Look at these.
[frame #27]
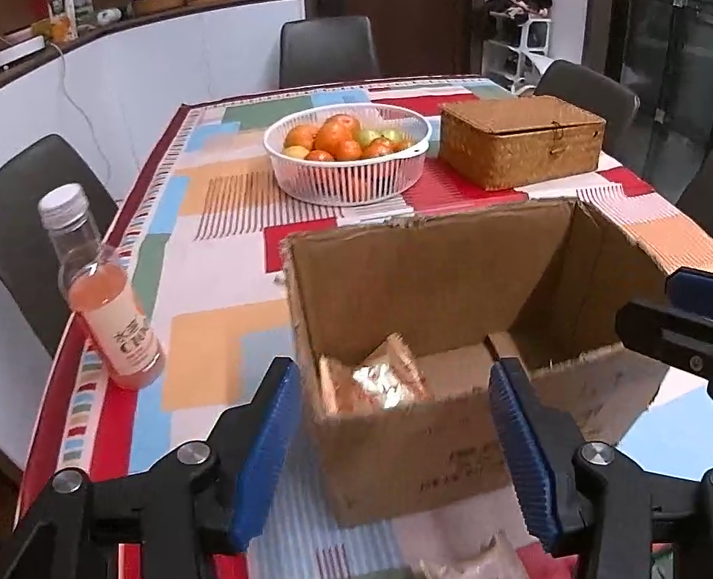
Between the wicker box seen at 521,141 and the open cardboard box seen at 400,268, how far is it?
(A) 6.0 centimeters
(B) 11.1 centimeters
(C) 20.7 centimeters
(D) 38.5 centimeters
D
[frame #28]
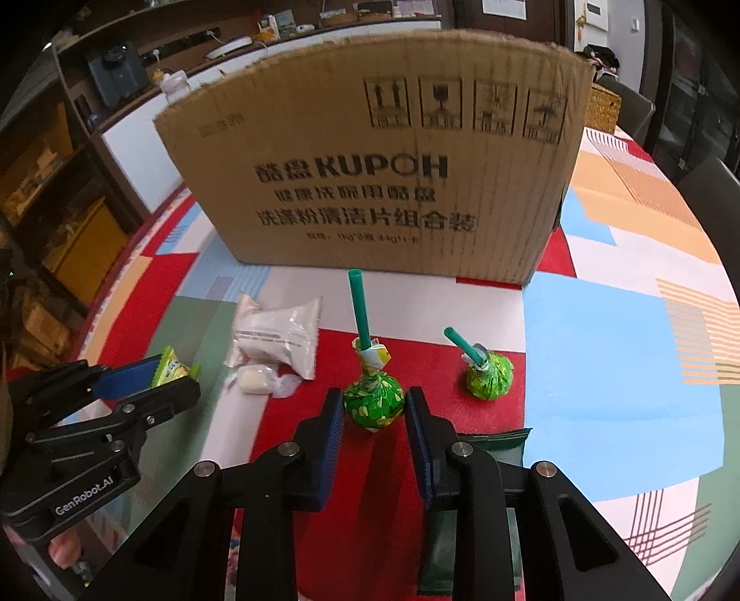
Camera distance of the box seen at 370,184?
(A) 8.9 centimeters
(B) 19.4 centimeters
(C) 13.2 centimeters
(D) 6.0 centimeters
C
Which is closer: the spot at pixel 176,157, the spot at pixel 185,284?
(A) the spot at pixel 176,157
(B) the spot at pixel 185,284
A
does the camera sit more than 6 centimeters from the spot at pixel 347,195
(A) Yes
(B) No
A
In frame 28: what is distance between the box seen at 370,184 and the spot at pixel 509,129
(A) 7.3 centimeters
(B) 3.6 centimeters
A
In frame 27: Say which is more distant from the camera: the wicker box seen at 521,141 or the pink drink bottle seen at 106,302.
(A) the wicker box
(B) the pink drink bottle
A
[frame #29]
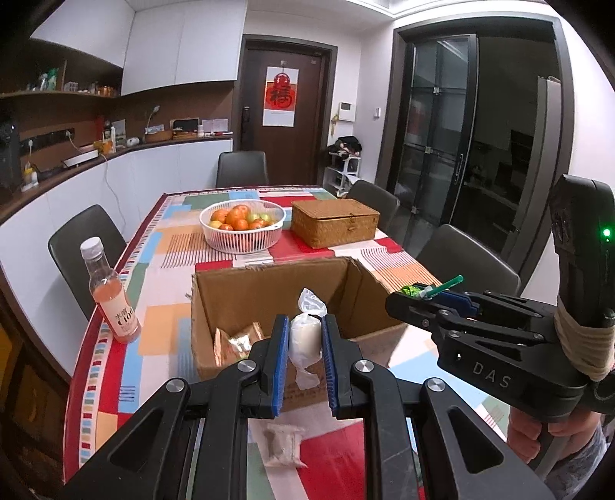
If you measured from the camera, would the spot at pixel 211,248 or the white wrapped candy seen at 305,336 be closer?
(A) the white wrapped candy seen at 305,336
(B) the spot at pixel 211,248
A
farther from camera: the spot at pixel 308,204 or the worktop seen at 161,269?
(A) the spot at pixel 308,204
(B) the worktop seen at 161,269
A
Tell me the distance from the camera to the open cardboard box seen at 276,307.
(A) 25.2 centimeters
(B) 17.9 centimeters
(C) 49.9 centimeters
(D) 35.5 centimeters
D
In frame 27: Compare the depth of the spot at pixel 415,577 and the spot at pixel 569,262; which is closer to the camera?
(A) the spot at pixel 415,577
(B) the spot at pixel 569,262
A
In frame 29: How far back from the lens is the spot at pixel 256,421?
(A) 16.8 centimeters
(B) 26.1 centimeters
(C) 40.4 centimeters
B
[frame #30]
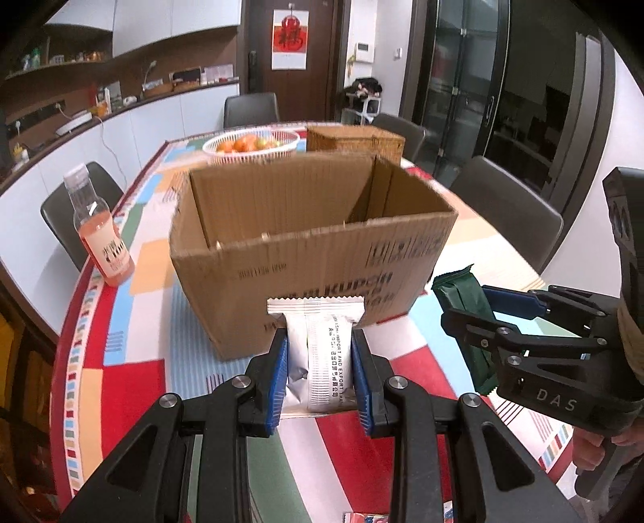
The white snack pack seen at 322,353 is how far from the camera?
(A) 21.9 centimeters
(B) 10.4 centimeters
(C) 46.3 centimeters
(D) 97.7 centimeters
B
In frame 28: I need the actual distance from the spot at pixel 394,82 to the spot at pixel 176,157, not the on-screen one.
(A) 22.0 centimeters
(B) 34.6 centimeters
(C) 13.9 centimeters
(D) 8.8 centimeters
C
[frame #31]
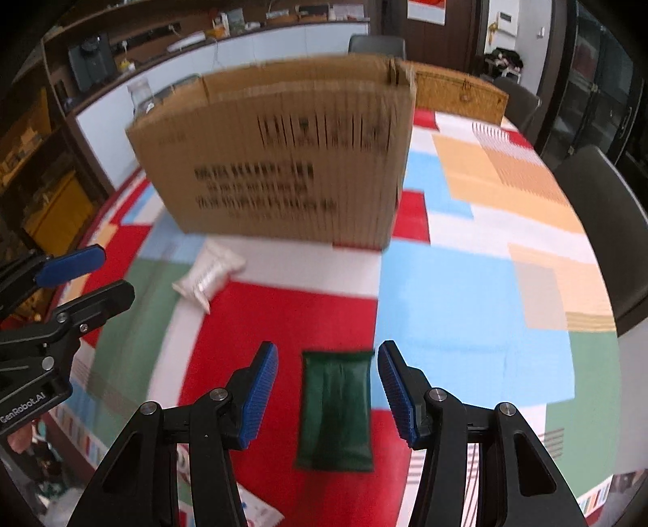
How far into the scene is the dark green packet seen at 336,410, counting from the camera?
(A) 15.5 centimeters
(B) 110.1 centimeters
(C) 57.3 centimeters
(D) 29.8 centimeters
A
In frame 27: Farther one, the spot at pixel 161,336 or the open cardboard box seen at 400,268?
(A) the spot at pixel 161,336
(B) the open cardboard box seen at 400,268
A
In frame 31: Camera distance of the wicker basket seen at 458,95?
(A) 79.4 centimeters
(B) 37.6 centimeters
B
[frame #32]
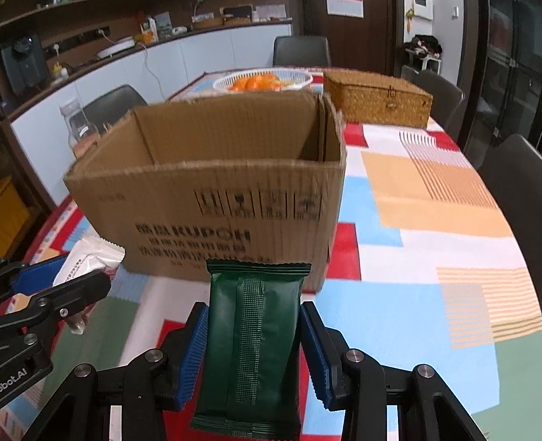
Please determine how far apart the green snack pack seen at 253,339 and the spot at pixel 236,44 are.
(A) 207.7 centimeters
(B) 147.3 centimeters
A
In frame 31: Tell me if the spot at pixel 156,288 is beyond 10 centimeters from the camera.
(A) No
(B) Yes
B
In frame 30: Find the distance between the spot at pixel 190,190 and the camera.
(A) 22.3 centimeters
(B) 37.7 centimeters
A
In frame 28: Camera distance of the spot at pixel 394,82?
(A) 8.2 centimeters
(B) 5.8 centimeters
A
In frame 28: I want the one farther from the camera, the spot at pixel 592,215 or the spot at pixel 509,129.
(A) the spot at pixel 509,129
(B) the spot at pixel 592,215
B
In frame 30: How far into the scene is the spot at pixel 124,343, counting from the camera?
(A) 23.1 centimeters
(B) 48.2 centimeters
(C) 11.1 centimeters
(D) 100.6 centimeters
A
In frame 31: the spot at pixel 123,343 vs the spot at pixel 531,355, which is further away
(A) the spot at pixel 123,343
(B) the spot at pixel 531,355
A
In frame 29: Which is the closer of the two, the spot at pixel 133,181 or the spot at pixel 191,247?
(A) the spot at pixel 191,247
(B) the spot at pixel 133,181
A
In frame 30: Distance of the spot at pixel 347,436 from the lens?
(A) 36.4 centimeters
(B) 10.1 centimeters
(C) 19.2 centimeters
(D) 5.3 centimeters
C
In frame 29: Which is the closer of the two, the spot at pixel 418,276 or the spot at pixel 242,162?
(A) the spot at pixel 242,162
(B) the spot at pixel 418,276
B
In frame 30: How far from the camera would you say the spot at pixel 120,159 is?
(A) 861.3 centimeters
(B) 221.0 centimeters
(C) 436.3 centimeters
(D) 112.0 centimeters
D
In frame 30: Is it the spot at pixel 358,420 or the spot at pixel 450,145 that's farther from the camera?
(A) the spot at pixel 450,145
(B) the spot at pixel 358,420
A
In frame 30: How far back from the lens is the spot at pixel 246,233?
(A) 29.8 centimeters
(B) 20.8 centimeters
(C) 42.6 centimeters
A
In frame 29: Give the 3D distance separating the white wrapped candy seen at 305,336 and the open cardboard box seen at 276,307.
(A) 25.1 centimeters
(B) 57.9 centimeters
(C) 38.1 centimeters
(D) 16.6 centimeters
A
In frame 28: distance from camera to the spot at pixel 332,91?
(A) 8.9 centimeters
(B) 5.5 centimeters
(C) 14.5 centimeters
A
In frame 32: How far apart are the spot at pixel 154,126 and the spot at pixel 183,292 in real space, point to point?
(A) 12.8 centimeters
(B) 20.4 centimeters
B
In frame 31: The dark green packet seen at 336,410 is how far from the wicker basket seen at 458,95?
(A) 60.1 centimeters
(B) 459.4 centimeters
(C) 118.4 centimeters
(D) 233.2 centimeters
A
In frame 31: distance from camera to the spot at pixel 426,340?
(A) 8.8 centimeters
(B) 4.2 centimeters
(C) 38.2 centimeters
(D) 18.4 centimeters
D
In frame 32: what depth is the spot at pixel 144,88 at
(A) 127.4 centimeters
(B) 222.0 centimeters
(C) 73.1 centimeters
A
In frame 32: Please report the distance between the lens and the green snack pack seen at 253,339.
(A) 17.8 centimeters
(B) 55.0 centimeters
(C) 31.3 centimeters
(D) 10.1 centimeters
D
